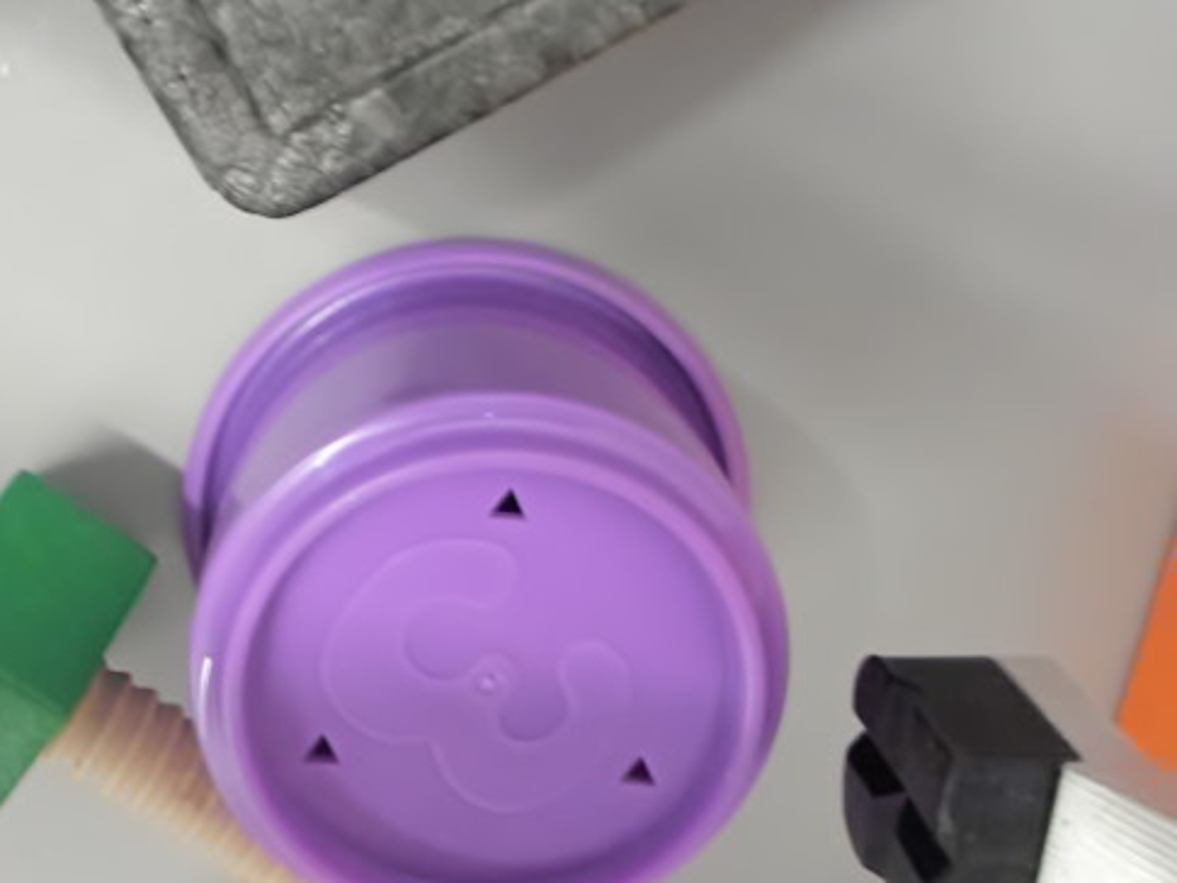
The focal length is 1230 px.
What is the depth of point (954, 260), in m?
0.127
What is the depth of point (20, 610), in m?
0.111
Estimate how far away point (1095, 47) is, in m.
0.121
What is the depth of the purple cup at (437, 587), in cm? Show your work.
Real span ≈ 4.5 cm
Edges: (201, 596), (771, 575)
Span in the image = √((771 - 201)² + (596 - 575)²) = 570 px
Depth = focal length × real span / span in the image = 1230 × 4.5 / 570 = 9.7 cm
